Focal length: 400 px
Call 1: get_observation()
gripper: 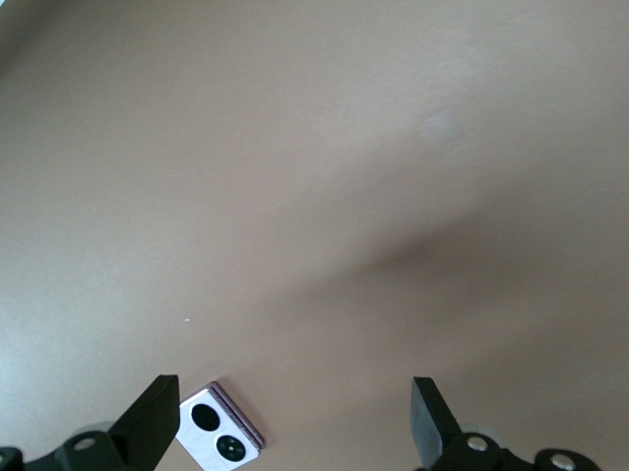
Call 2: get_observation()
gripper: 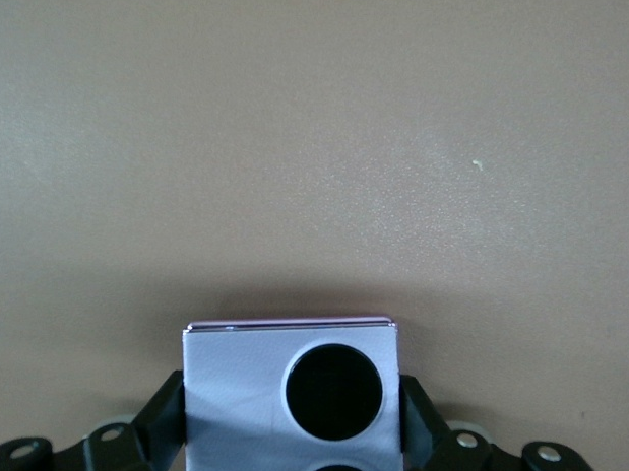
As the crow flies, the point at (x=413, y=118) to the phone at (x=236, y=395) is 118mm.
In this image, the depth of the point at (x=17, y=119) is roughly 162mm.
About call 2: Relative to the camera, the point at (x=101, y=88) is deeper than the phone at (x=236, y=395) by 29mm.
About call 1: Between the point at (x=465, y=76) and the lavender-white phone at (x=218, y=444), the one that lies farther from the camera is the lavender-white phone at (x=218, y=444).
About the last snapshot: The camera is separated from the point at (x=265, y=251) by 151mm.
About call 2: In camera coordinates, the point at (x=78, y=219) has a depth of 158mm.
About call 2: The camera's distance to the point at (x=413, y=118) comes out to 148mm.
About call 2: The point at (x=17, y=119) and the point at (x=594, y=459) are 256mm apart.
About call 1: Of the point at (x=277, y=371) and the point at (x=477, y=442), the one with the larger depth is the point at (x=277, y=371).
